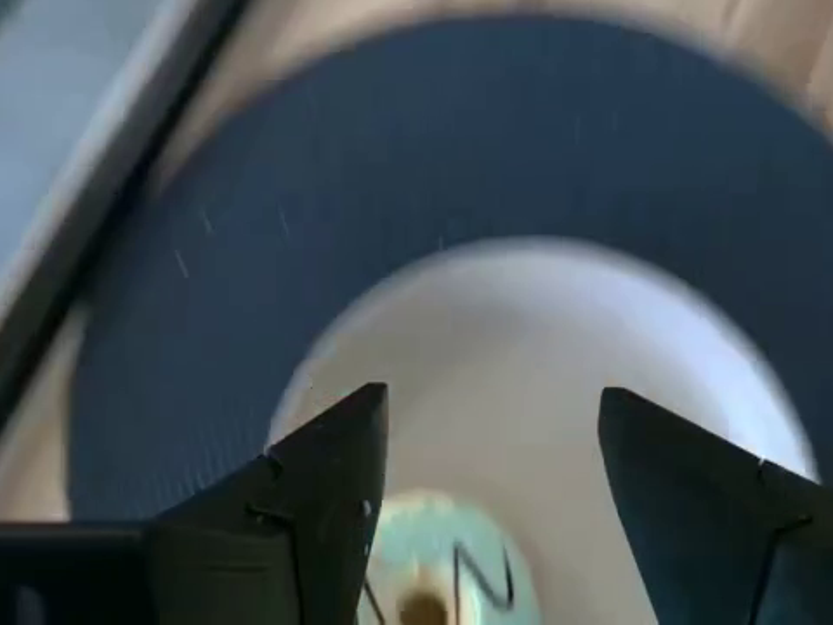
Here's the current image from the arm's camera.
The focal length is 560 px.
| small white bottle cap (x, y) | no small white bottle cap visible |
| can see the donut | YES |
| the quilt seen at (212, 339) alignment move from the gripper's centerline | quilt not visible |
